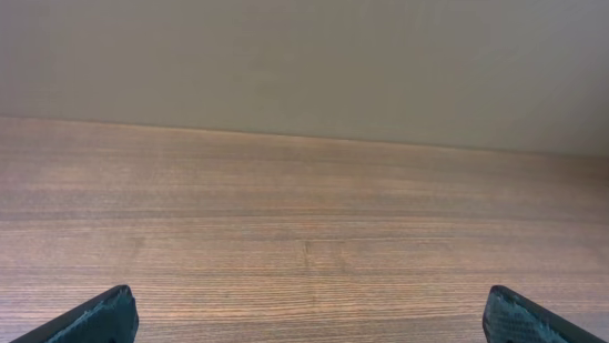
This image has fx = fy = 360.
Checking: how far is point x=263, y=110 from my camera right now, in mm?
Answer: 598 mm
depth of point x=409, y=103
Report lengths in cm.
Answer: 62.5 cm
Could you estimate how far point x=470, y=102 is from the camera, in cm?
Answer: 63.9 cm
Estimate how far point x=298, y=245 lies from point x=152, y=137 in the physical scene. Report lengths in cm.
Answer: 31.3 cm
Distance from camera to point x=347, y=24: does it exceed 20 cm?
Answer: yes
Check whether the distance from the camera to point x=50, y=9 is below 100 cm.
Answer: yes
